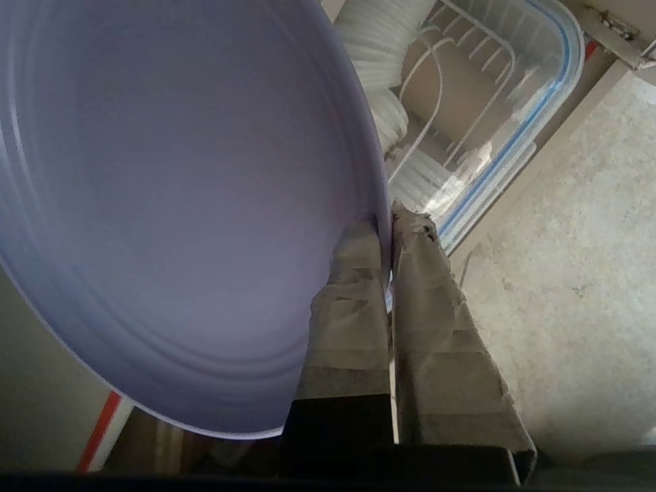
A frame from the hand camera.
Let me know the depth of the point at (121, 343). The depth is 8.5 in.
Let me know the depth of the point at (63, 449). The depth is 12.7 in.
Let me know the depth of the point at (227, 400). The depth is 7.4 in.
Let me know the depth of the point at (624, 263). The depth is 22.1 in.
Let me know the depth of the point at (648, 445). The depth is 23.2 in.
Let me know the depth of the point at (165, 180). The depth is 8.2 in.
